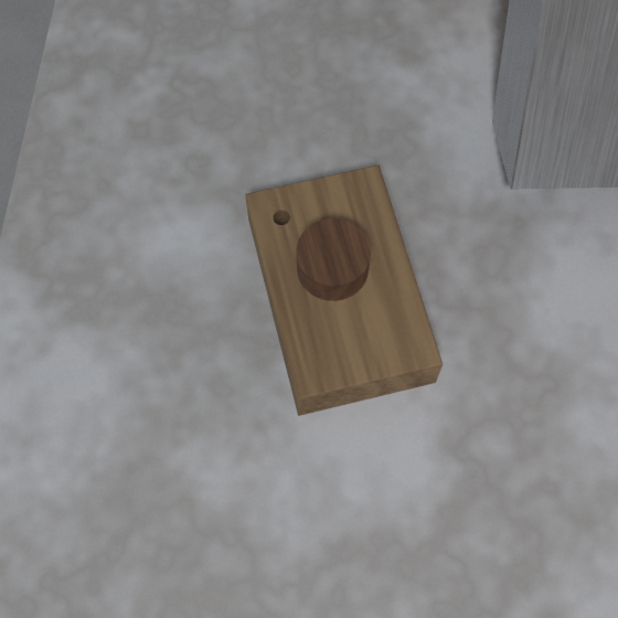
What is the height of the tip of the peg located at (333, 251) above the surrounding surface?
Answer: ~1.2 centimetres
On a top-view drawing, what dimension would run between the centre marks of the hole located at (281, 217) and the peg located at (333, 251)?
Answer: ~2.5 centimetres
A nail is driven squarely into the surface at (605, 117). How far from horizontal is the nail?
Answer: ~24°
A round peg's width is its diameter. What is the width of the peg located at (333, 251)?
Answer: ~2.4 centimetres
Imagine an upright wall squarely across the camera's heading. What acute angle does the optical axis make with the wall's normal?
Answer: ~68°
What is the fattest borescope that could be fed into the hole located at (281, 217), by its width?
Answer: ~0.6 centimetres
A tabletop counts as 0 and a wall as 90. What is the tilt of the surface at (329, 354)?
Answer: ~0°
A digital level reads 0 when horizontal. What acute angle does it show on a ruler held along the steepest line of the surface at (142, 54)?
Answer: ~0°
